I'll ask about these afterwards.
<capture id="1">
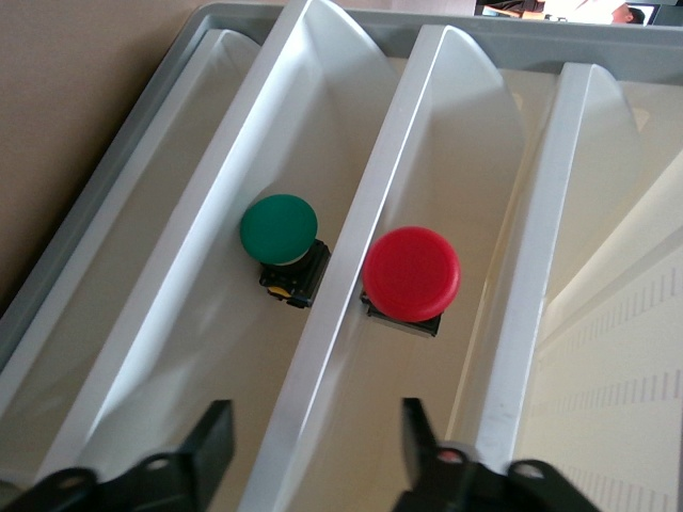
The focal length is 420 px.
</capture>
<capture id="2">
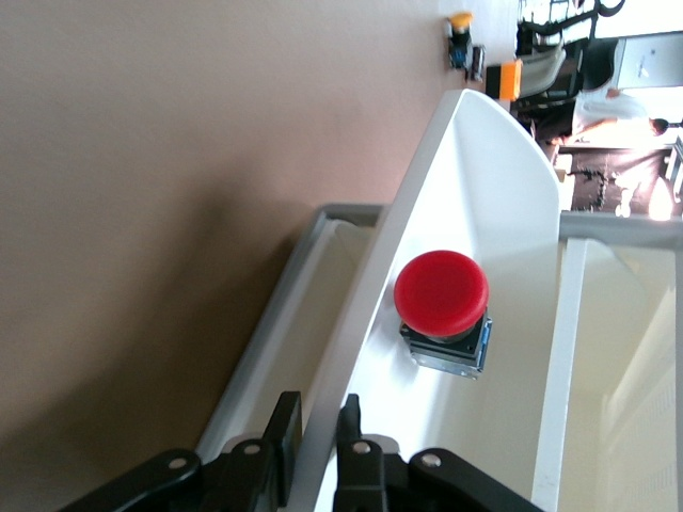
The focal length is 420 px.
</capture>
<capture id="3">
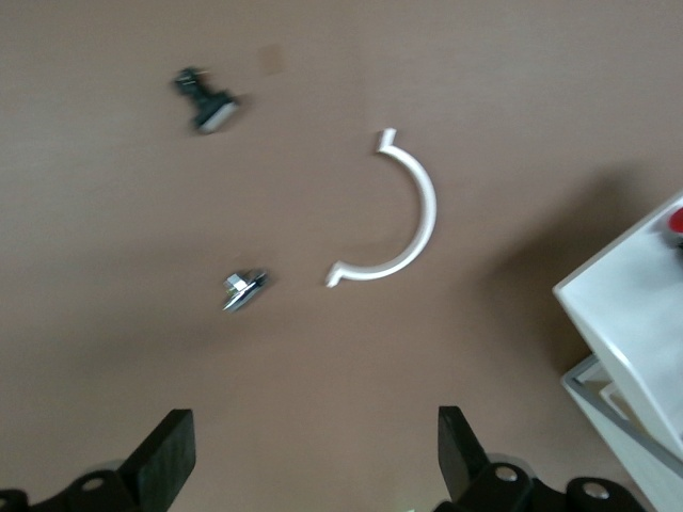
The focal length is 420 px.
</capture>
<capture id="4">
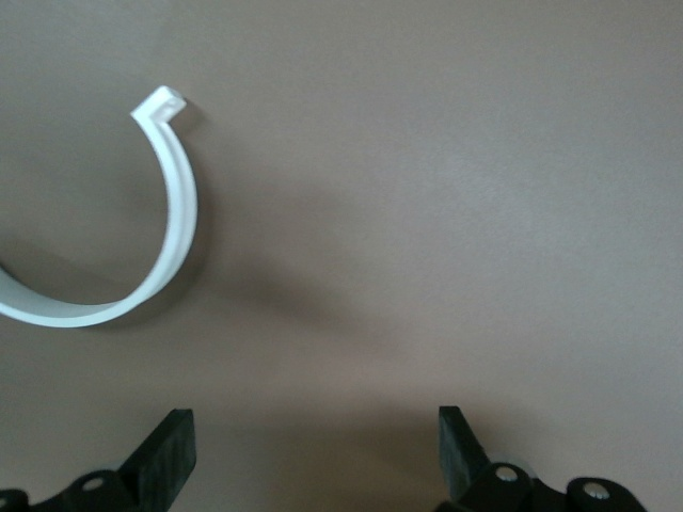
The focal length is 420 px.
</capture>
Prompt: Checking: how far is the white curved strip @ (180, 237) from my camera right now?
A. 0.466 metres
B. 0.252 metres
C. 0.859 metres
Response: B

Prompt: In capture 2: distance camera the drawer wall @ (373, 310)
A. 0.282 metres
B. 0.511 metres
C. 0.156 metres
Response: C

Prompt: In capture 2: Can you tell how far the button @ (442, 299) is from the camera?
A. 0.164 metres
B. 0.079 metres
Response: A

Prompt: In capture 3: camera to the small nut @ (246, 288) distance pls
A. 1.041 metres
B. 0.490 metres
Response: B

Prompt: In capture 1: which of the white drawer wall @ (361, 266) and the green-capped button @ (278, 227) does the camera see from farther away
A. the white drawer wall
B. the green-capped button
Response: B

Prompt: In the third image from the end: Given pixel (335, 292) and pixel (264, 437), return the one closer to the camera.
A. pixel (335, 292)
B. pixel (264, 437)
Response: B

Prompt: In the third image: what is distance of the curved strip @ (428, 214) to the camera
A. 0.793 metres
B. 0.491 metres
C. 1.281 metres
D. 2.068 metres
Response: B

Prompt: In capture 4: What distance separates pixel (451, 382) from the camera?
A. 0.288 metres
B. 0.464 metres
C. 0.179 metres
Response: A

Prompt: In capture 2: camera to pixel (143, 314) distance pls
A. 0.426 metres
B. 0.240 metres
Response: B

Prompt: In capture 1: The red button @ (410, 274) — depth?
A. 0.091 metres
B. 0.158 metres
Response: B

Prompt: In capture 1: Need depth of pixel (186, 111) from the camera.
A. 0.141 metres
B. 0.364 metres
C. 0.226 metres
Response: C

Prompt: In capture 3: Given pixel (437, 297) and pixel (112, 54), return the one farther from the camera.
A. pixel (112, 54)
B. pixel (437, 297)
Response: B

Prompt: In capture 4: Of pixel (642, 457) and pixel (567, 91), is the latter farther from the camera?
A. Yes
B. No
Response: B

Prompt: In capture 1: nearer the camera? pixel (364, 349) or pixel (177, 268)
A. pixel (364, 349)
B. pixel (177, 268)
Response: B

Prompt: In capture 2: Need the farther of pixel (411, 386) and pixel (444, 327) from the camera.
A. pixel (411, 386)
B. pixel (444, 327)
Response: A

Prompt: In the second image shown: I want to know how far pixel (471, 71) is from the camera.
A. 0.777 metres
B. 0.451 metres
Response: A

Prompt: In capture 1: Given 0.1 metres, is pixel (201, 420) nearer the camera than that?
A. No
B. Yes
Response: A

